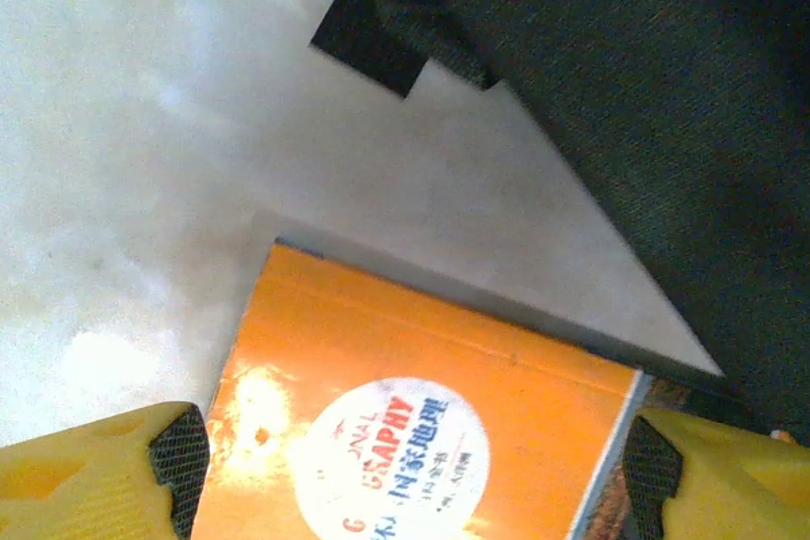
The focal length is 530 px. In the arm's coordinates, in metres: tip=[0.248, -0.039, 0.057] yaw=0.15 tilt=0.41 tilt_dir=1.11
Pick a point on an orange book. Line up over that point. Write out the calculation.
Orange book: pixel (388, 422)
Going straight down, the gripper lands at: (377, 358)
Gap right in the picture ≈ 0.003 m
Gap up in the picture ≈ -0.018 m
Picture right, in the arm's axes = (cos(yaw), sin(yaw)) = (cos(0.15), sin(0.15)) = (0.989, 0.149)
Picture up, in the arm's axes = (-sin(yaw), cos(yaw)) = (-0.149, 0.989)
Move = gap right * picture right + gap up * picture up = 0.003 * (0.989, 0.149) + (-0.018) * (-0.149, 0.989) = (0.006, -0.017) m
New position = tip + move = (0.248, -0.039) + (0.006, -0.017) = (0.254, -0.056) m
Length of the move = sqrt(0.006^2 + (-0.017)^2) = 0.018 m
Lined up before the move (within 0.02 m)? 0.018 < 0.02, so yes
